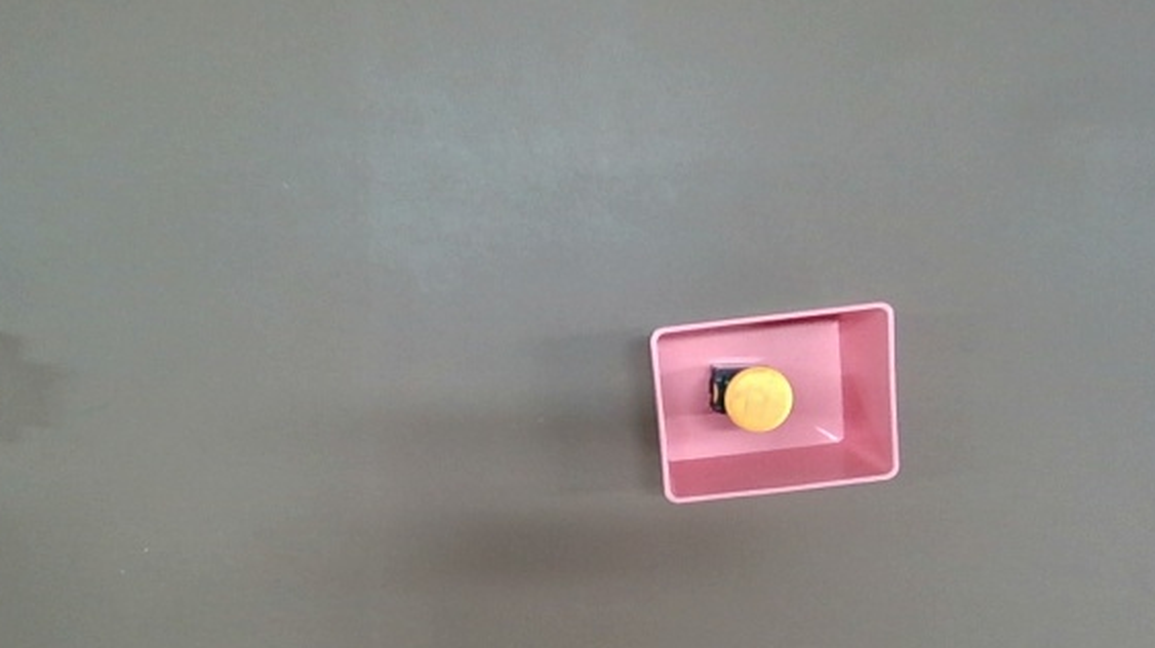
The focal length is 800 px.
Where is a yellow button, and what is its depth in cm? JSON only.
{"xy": [758, 400], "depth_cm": 46.5}
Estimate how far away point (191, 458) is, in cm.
56.4
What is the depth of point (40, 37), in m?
0.515
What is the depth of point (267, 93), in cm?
51.8
